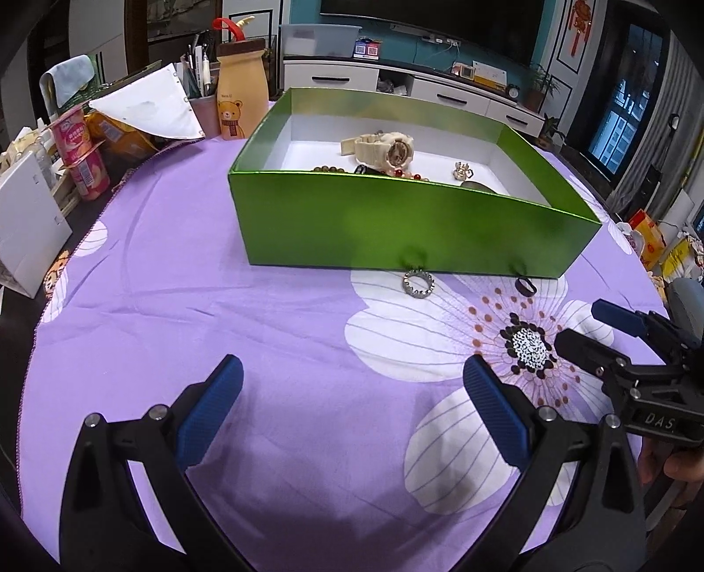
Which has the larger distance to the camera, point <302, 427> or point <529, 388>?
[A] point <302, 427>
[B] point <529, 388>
B
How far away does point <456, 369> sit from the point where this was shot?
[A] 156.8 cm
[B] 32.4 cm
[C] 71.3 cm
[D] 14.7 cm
D
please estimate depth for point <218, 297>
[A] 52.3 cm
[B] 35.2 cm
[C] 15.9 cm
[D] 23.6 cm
C
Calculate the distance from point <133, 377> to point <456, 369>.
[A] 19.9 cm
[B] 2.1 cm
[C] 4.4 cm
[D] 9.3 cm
A
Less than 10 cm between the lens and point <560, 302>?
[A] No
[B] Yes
A
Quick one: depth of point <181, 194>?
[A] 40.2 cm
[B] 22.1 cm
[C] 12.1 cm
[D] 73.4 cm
B
